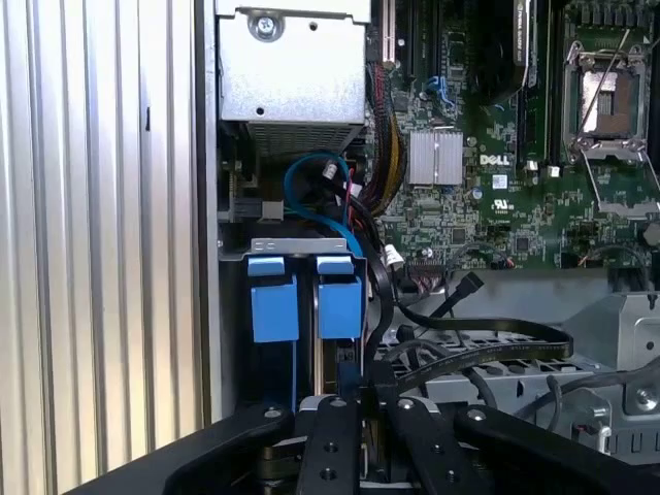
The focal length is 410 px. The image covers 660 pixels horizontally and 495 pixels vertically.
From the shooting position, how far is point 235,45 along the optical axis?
16.8 cm

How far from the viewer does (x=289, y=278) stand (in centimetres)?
19.1

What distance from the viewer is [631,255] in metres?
0.358

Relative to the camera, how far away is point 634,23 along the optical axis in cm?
33.7

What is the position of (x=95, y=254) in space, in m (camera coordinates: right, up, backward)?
(-0.187, -0.002, -0.322)

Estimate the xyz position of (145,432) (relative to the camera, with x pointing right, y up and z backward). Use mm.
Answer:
(-154, -151, -337)

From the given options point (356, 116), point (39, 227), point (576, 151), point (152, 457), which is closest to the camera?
point (152, 457)

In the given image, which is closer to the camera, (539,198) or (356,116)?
(356,116)

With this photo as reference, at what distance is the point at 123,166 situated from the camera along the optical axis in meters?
0.322

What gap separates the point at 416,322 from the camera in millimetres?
338

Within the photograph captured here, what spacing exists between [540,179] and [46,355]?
16.96 inches

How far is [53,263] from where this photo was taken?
0.318 m

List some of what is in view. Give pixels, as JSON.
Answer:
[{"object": "wire", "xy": [485, 324]}]

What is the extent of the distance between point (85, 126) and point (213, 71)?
0.697 feet

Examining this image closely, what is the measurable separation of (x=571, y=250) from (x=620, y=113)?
0.401 feet

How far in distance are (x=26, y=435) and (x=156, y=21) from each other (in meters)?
0.347

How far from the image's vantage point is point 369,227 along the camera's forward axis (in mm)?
252

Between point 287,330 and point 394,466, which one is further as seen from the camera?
point 287,330
